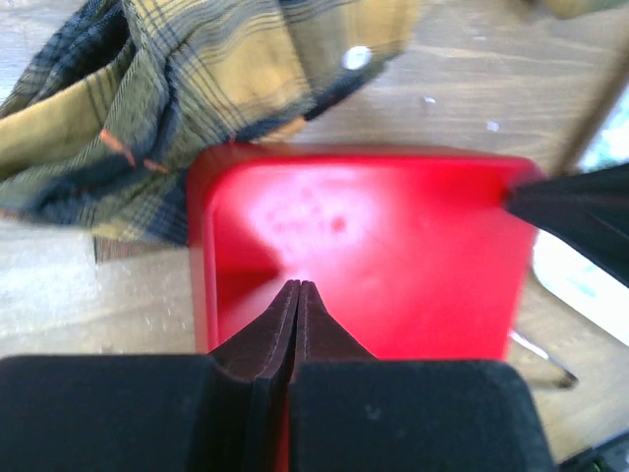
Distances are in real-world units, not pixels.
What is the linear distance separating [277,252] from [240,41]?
0.272ft

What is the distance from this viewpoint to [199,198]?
15.0 cm

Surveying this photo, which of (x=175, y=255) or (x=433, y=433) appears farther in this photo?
(x=175, y=255)

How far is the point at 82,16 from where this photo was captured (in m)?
0.109

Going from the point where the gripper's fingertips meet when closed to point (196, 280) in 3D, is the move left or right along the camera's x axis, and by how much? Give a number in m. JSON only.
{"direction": "left", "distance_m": 0.051}

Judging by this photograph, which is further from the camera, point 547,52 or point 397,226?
point 547,52

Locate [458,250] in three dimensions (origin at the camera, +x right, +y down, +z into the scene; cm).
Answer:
(7.1, 0.5, 19.4)

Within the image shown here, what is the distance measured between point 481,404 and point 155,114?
0.124 metres

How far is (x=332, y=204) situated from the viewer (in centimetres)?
15.9

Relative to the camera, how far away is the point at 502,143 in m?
0.271

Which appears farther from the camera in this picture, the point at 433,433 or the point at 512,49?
the point at 512,49

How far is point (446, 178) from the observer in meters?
0.178

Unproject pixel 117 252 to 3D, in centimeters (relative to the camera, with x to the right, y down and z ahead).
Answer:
(-10.3, 0.6, 19.6)

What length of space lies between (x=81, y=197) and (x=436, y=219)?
146 millimetres

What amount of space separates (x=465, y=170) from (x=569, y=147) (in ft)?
0.583

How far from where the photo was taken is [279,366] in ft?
0.243

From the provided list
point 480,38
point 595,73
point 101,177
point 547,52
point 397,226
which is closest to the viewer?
point 101,177

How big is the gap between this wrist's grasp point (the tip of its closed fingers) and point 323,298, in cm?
2.5

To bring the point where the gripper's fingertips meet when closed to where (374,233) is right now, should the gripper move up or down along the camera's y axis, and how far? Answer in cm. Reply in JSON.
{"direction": "up", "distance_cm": 2.2}

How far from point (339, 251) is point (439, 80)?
0.460 feet

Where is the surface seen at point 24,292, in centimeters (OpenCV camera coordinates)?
(-14.3, 2.5, 18.6)

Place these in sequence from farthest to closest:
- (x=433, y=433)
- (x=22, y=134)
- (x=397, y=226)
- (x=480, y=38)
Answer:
(x=480, y=38), (x=397, y=226), (x=22, y=134), (x=433, y=433)

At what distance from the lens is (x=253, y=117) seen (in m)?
0.190

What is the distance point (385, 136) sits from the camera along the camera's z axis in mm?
234

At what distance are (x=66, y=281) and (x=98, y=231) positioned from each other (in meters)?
0.047

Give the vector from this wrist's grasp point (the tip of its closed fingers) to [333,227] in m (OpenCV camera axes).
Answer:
(0.013, -0.024, 0.013)

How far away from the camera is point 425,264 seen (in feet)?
0.617
